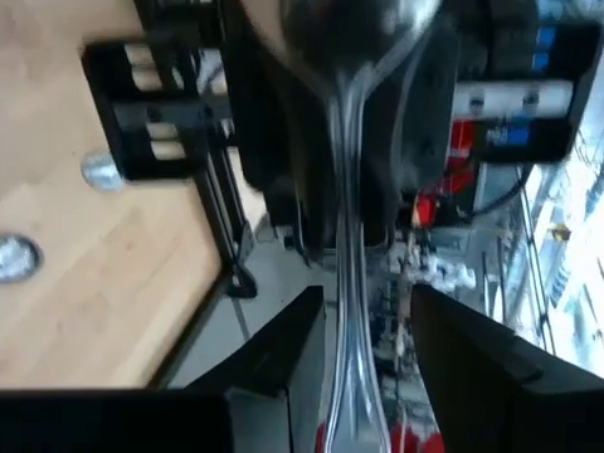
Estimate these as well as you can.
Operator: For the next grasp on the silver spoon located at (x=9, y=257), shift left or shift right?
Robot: From what I can see, left.
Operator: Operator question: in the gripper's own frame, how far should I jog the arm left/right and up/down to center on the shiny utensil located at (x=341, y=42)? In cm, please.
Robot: Move 0.7 centimeters left and 6.4 centimeters up.
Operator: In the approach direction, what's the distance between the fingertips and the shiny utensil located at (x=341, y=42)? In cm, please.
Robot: 1.5 centimeters forward.
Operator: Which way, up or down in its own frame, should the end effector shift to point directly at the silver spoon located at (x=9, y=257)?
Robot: Move down.
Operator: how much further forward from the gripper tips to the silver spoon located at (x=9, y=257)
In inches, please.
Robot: Something like 7.9 inches.
